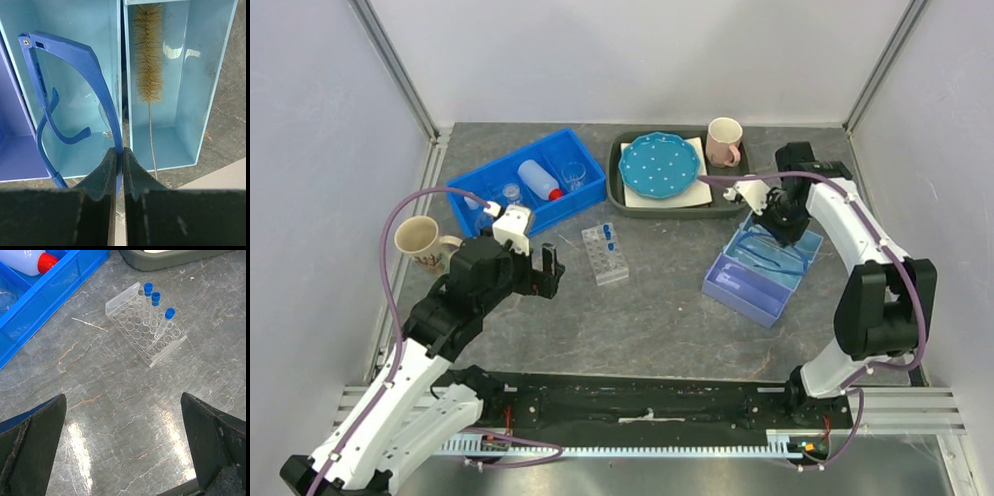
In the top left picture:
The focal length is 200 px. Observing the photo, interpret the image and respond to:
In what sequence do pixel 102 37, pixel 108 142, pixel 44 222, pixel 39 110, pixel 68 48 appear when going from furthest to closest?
pixel 108 142, pixel 102 37, pixel 39 110, pixel 68 48, pixel 44 222

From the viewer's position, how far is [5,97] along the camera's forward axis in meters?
0.218

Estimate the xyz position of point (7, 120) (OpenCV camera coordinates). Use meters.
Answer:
(-0.137, -0.003, 0.236)

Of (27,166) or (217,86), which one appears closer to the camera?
(27,166)

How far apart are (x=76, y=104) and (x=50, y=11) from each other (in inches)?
3.86

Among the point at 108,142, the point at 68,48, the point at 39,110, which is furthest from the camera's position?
the point at 108,142

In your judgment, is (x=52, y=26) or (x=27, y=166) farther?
(x=27, y=166)

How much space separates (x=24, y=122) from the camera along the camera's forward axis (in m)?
0.240

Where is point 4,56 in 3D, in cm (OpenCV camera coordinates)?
(-7.5, -4.3, 12.6)

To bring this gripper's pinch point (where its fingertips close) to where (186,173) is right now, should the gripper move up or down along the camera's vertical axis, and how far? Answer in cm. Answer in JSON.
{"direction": "down", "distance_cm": 6.9}

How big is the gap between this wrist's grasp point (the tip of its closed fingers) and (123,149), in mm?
16

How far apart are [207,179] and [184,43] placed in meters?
0.273

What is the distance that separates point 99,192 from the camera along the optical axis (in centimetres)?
6.9

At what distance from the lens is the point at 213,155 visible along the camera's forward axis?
0.336 meters

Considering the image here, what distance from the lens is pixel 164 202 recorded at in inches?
1.28

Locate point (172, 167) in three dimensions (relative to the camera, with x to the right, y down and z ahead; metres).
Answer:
(0.054, 0.049, 0.221)

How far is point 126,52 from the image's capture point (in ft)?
0.453

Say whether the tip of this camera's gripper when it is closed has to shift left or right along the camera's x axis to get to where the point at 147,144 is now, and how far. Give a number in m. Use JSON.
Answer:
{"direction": "right", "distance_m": 0.031}

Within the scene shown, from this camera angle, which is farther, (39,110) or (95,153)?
(95,153)

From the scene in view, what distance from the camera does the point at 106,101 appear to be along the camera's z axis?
109 millimetres

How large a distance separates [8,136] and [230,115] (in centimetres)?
30.0

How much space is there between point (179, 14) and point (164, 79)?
0.068 metres

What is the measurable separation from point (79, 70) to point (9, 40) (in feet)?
0.193

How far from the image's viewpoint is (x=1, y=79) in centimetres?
20.5

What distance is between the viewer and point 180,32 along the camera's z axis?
0.659 feet

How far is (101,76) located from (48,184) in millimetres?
280

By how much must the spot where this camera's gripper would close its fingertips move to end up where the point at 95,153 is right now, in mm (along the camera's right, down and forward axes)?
(-29, 14, 83)
